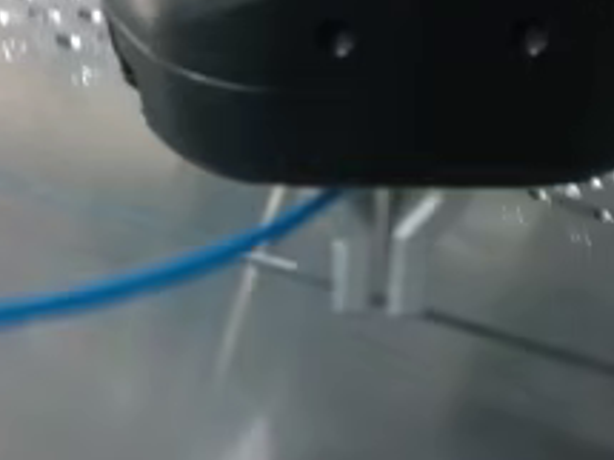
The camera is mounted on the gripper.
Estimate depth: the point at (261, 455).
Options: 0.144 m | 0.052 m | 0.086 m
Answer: 0.144 m
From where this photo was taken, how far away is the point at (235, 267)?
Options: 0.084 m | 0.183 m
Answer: 0.183 m
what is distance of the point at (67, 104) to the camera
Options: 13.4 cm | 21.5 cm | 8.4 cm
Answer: 21.5 cm
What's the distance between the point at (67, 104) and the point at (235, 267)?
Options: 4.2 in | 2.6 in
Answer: 2.6 in
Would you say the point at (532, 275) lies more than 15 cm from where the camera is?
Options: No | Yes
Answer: Yes
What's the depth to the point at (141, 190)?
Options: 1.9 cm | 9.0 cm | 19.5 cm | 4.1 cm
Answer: 19.5 cm
